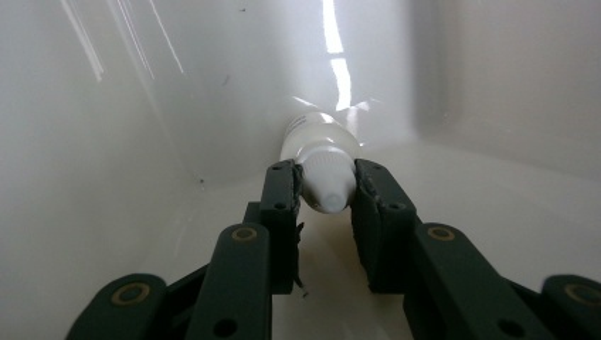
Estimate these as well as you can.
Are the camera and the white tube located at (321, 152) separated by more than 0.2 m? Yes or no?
No.
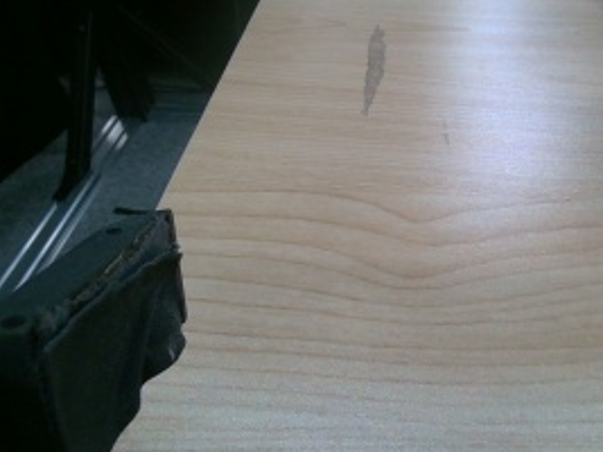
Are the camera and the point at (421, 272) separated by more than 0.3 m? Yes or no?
No.
